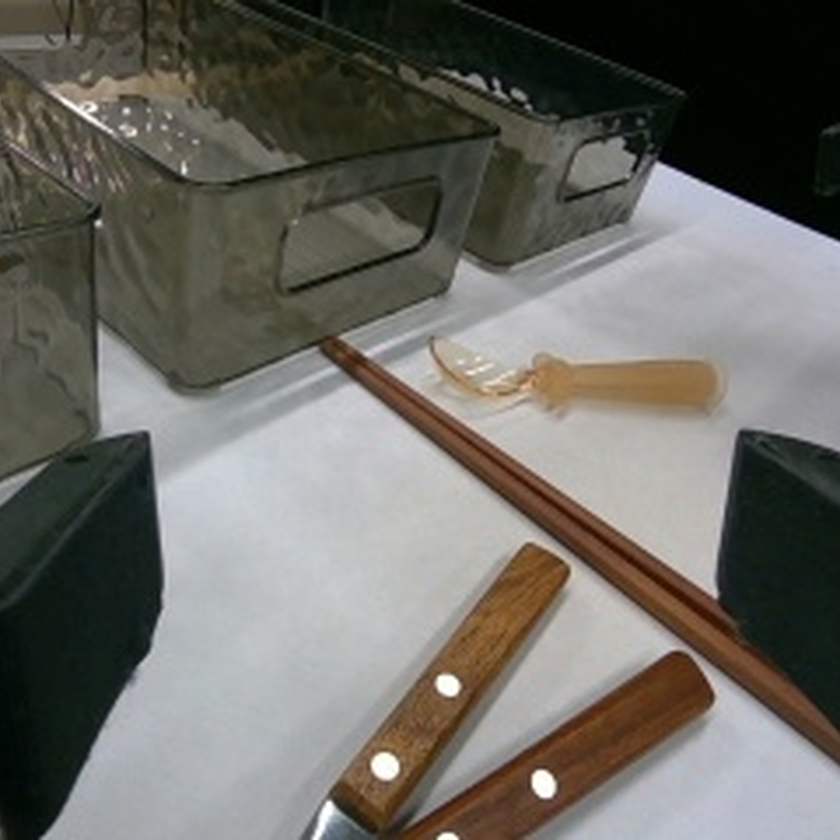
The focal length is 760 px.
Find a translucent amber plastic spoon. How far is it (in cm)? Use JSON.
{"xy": [677, 383], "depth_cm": 30.5}
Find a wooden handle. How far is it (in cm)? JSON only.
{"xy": [393, 761], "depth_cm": 16.2}
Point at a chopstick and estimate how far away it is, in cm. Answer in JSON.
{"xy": [673, 600], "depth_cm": 22.7}
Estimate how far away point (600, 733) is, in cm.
17.9
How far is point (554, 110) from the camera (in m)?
0.472
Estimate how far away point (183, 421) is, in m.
0.250
